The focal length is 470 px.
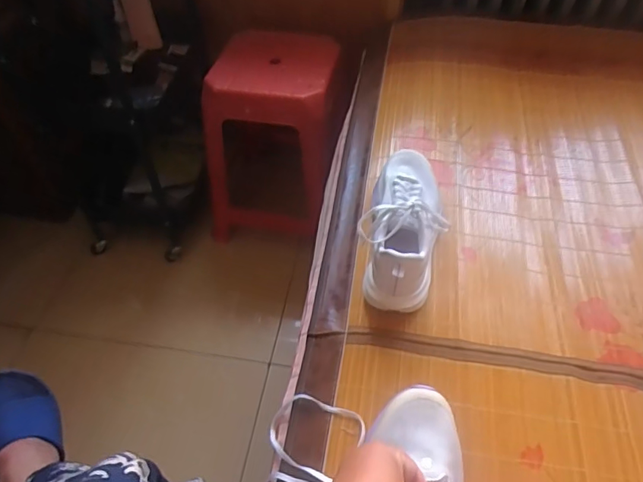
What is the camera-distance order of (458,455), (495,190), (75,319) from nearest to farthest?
1. (458,455)
2. (495,190)
3. (75,319)

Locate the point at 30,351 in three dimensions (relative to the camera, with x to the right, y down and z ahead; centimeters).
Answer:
(-73.1, 27.7, 119.2)

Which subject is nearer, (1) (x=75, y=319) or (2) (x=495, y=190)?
(2) (x=495, y=190)

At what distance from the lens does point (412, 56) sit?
3.496 ft

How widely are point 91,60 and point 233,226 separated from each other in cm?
60.8

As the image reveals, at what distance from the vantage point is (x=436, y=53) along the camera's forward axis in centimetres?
105.6

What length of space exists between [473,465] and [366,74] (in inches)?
32.97

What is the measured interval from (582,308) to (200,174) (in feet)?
3.474

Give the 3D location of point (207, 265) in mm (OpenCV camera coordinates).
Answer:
(-345, 73, 1435)

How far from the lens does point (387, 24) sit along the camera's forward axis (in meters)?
1.239

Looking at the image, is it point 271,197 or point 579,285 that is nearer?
point 579,285

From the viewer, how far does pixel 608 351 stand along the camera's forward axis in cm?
59.9

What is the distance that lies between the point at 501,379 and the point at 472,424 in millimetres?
68

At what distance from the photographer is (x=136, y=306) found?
132.2cm

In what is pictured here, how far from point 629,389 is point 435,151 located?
0.460 metres

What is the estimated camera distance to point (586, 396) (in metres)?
0.560

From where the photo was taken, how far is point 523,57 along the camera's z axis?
3.433ft

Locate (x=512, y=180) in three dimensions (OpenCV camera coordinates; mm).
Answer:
(322, -101, 799)

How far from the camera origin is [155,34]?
134.0 cm

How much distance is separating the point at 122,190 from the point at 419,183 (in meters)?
0.901

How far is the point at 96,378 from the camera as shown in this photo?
1.141m

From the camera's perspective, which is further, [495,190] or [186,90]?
[186,90]

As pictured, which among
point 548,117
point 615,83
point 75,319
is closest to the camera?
point 548,117
